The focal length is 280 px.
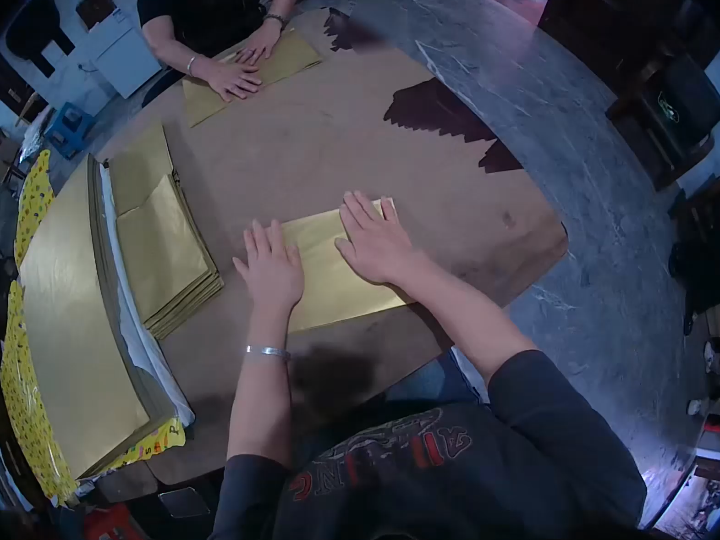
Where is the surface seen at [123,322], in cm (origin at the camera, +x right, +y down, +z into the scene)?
(-40.4, 8.9, 34.8)

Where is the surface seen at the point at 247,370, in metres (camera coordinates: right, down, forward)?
(-0.146, 0.130, 0.328)

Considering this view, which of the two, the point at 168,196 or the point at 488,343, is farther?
the point at 168,196

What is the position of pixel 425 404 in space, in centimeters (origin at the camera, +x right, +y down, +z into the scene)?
(10.7, 22.1, 41.9)

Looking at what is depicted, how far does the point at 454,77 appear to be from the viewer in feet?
3.77

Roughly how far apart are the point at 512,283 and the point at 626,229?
1199 mm

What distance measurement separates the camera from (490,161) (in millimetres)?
458

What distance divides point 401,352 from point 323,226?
0.23 metres

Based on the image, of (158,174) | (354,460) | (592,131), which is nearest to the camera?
(354,460)

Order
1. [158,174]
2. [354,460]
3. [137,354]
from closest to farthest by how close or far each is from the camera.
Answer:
[354,460]
[137,354]
[158,174]

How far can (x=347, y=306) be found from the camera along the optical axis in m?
0.41

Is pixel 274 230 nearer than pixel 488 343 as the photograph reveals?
No

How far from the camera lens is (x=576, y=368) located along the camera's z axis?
2.684 feet

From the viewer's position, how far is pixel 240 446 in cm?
26.9

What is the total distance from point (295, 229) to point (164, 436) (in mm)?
419

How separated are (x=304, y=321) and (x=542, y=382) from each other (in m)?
0.33

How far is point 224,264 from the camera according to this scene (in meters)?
0.44

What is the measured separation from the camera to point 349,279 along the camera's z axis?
0.42 m

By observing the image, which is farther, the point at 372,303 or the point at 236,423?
the point at 372,303

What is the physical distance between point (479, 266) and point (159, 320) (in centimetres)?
54.7

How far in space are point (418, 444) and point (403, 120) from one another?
0.52 metres

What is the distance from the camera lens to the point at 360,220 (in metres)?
0.43

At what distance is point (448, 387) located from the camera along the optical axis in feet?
1.41
